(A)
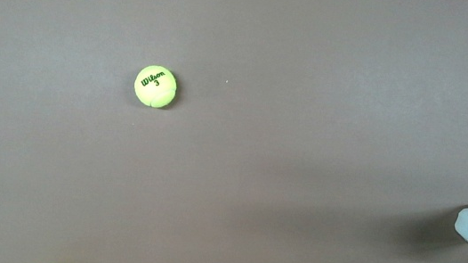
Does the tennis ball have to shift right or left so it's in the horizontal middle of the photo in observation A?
Right.
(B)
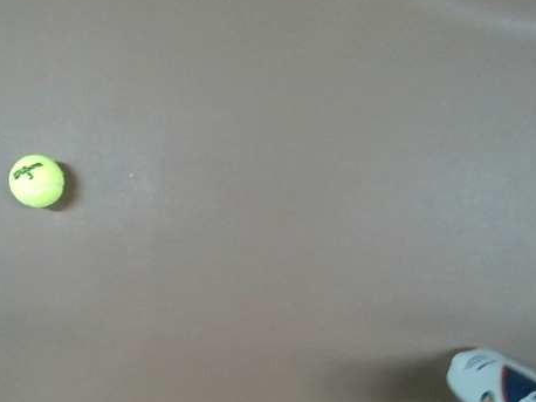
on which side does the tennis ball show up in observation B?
Left.
